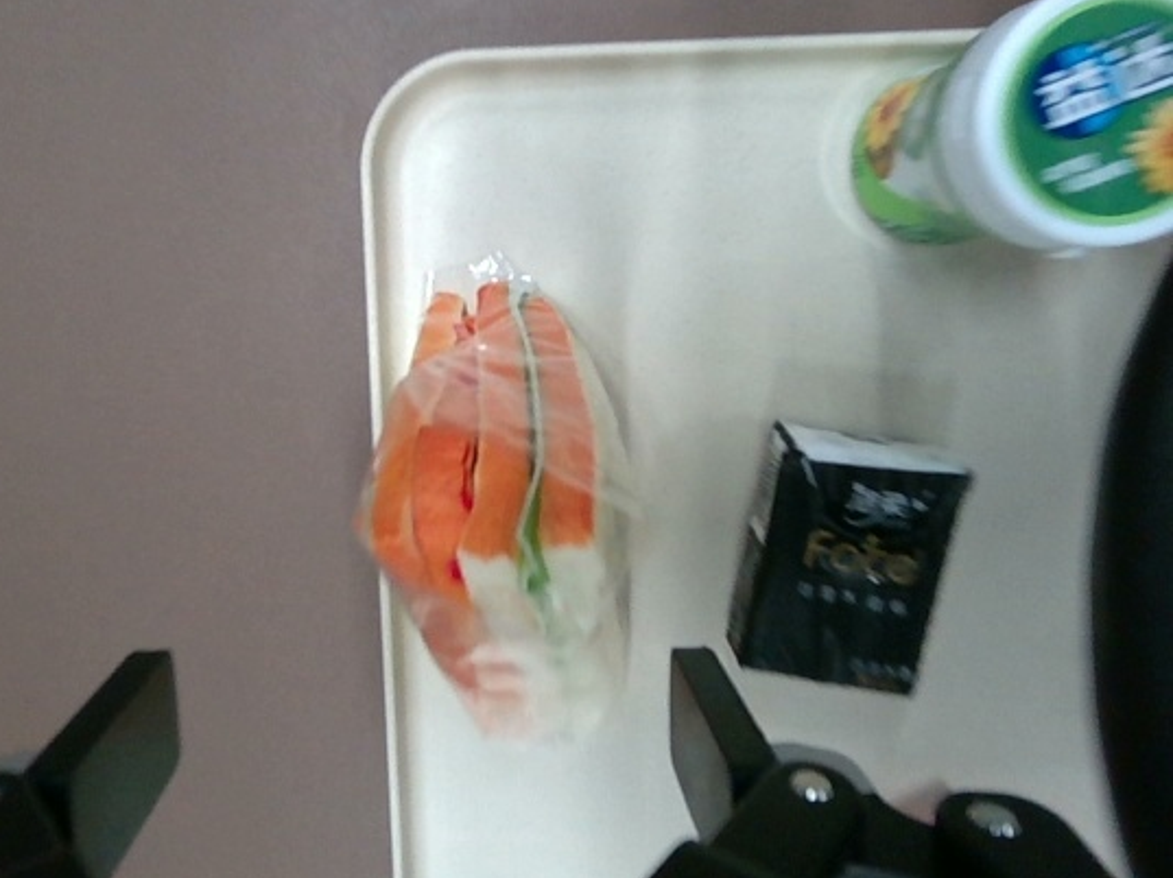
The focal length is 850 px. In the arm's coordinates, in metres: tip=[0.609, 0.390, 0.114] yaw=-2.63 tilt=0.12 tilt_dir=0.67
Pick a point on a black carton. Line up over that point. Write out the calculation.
Black carton: at (846, 555)
Going straight down, the gripper lands at: (453, 597)
Error right in the image ≈ 0.103 m
Error up in the image ≈ -0.015 m (measured parallel to the ground, though from here the point appears above the landing spot)
Image right, in the arm's axes = (cos(yaw), sin(yaw)) = (cos(-2.63), sin(-2.63)) = (-0.872, -0.490)
Image up, in the arm's axes = (-sin(yaw), cos(yaw)) = (0.490, -0.872)
Move = error right · image right + error up · image up = 0.103 · (-0.872, -0.490) + (-0.015) · (0.490, -0.872) = (-0.097, -0.037) m
Goal = tip + move = (0.609, 0.390) + (-0.097, -0.037) = (0.512, 0.353) m
Length of the move = √((-0.097)² + (-0.037)²) = 0.104 m
Lined up before moving (within 0.02 m)? 0.104 ≥ 0.02, so no
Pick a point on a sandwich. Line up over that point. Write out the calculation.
Sandwich: at (501, 509)
Going straight down, the gripper lands at: (453, 597)
Error right in the image ≈ 0.011 m
Error up in the image ≈ 0.019 m
Image right, in the arm's axes = (cos(yaw), sin(yaw)) = (cos(-2.63), sin(-2.63)) = (-0.872, -0.490)
Image up, in the arm's axes = (-sin(yaw), cos(yaw)) = (0.490, -0.872)
Move = error right · image right + error up · image up = 0.011 · (-0.872, -0.490) + 0.019 · (0.490, -0.872) = (0.000, -0.022) m
Goal = tip + move = (0.609, 0.390) + (0.000, -0.022) = (0.609, 0.368) m
Length of the move = √(0.000² + (-0.022)²) = 0.022 m
Lined up before moving (within 0.02 m)? 0.022 ≥ 0.02, so no
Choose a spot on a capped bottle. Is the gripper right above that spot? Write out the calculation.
Capped bottle: at (1021, 138)
Going straight down, the gripper lands at: (453, 597)
Error right in the image ≈ 0.116 m
Error up in the image ≈ 0.094 m
Image right, in the arm's axes = (cos(yaw), sin(yaw)) = (cos(-2.63), sin(-2.63)) = (-0.872, -0.490)
Image up, in the arm's axes = (-sin(yaw), cos(yaw)) = (0.490, -0.872)
Move = error right · image right + error up · image up = 0.116 · (-0.872, -0.490) + 0.094 · (0.490, -0.872) = (-0.055, -0.139) m
Goal = tip + move = (0.609, 0.390) + (-0.055, -0.139) = (0.554, 0.251) m
Length of the move = √((-0.055)² + (-0.139)²) = 0.149 m
Lined up (within 0.02 m)? 0.149 ≥ 0.02, so no
